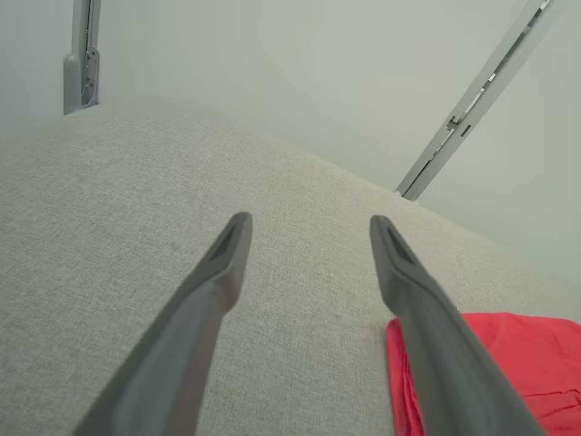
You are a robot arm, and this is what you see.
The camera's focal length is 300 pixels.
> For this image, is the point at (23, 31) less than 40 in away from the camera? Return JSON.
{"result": true}
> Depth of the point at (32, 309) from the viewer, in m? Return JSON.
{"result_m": 0.18}
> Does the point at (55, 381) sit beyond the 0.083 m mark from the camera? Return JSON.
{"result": true}
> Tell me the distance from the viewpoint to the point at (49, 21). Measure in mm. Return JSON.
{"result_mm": 606}
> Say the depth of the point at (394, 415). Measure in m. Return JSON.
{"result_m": 0.22}
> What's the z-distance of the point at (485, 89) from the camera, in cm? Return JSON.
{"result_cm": 70}
